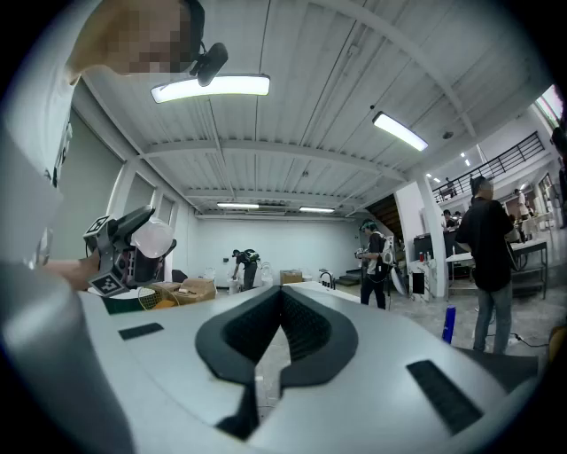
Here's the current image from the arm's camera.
Estimate how far from the lens the point at (305, 277) is. Give it in cm. Answer: 414
how far away is the point at (384, 136) from the camera in this shot
Give it in cm. Answer: 168
Which is nearer to us in this shot, the point at (330, 206) or the point at (325, 166)? Answer: point at (325, 166)
How much distance separates the camera from the point at (287, 163) in cm? Answer: 254
how far away is the point at (176, 174) from the camera in this shot
Give it in cm. Answer: 251
How far away from the viewer does the point at (333, 259) sit in cm? Answer: 504
